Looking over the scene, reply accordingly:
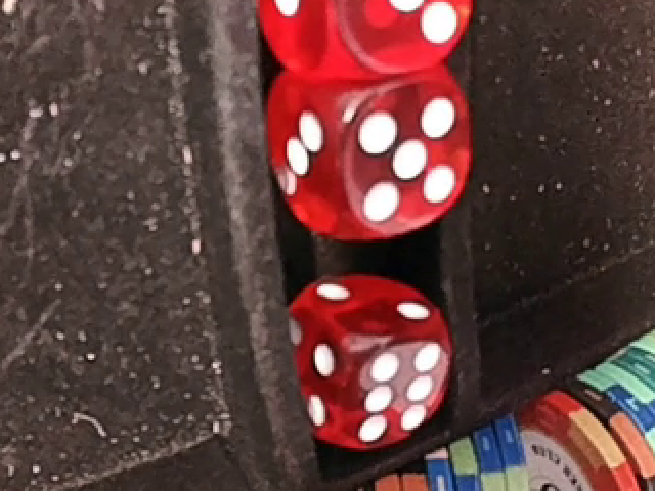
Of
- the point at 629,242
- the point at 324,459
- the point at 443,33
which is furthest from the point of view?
the point at 629,242

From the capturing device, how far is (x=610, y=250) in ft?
0.380

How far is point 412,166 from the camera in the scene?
0.066 metres

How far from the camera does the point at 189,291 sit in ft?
0.252

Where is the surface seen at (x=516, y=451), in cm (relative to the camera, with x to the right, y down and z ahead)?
(2.6, 2.8, 9.1)

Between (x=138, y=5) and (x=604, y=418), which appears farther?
(x=604, y=418)

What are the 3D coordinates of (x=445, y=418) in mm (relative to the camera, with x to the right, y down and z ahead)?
(15, 22, 88)

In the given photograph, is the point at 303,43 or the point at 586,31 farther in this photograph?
the point at 586,31

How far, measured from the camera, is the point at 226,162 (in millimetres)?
63

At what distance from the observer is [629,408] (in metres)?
0.094

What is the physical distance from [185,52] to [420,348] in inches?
1.59

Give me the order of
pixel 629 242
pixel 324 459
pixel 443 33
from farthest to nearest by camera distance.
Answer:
1. pixel 629 242
2. pixel 324 459
3. pixel 443 33

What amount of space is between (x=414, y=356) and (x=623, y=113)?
0.057m

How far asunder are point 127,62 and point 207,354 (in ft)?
0.118

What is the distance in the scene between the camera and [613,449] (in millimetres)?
90

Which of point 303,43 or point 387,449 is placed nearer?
point 303,43

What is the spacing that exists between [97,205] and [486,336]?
0.199ft

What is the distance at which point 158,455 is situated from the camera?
83 millimetres

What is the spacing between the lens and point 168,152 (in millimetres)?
69

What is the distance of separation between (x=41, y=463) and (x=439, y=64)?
0.206 feet

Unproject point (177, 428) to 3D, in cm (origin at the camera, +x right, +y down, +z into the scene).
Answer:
(-1.9, 2.3, 8.4)

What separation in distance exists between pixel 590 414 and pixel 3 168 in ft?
0.271

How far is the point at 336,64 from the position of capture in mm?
61
